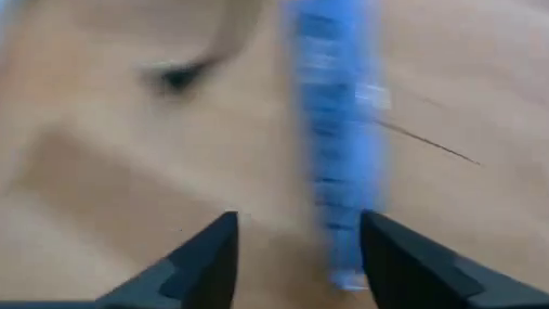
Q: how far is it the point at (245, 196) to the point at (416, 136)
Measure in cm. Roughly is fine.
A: Around 8 cm.
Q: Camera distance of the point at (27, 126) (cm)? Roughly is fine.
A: Around 19 cm.
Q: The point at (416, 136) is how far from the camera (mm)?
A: Around 150 mm.
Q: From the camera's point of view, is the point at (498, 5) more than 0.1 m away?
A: Yes.
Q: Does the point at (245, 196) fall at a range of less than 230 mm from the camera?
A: Yes.
